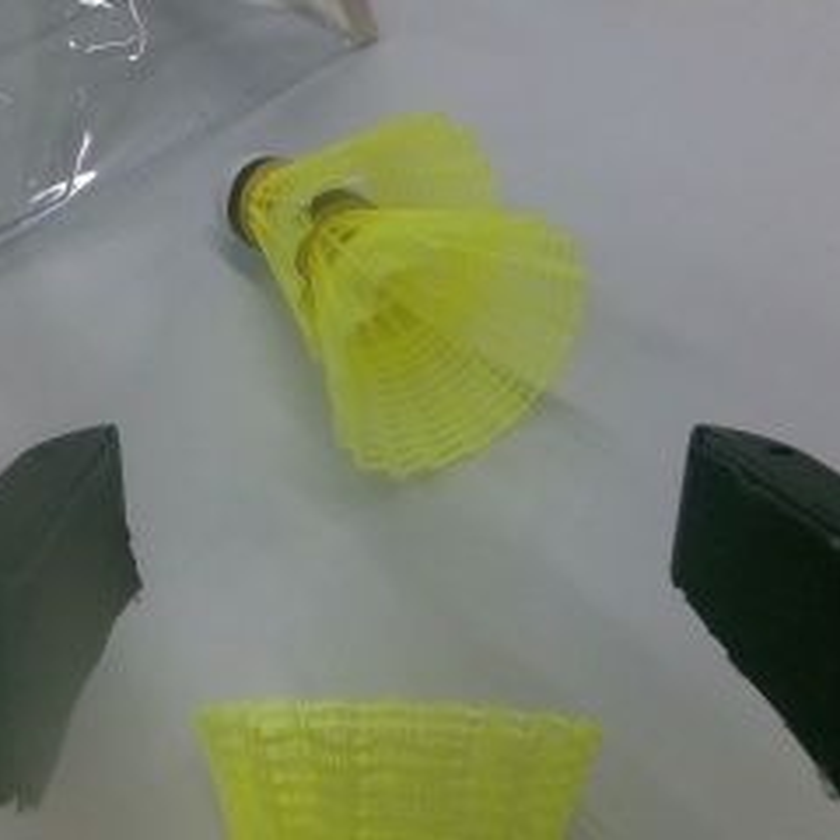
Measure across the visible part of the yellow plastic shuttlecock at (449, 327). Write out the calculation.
Physical size ≈ 7.8 cm
Edge pixels: (354, 140), (502, 431)
Size in the image = √((502 - 354)² + (431 - 140)²) = 326 px
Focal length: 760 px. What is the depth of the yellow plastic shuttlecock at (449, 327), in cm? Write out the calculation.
Distance from the camera = focal length · physical size / size in the image = 760 · 7.8 / 326 = 18.2 cm
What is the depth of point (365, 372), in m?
0.198
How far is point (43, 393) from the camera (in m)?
0.213
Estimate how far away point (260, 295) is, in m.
0.225
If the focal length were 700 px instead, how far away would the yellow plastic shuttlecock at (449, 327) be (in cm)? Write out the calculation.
Distance from the camera = focal length · physical size / size in the image = 700 · 7.8 / 326 = 16.7 cm
